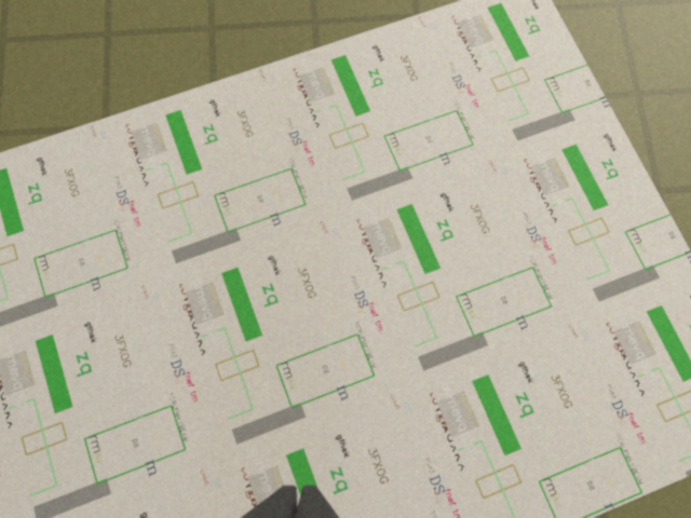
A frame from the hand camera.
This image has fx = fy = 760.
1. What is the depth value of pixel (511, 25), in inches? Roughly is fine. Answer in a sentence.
Seen from the camera, pixel (511, 25) lies at a depth of 13 in.
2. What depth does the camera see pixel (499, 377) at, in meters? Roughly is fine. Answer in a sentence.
Seen from the camera, pixel (499, 377) lies at a depth of 0.28 m.
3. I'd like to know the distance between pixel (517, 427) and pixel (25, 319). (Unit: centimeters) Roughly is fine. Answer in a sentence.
The distance separating pixel (517, 427) and pixel (25, 319) is roughly 19 cm.
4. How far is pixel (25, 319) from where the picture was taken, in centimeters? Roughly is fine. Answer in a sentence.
Pixel (25, 319) appears at a camera distance of 28 cm.
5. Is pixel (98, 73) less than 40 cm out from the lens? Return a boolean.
True
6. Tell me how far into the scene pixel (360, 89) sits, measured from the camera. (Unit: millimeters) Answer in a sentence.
From the lens, pixel (360, 89) is about 313 mm away.
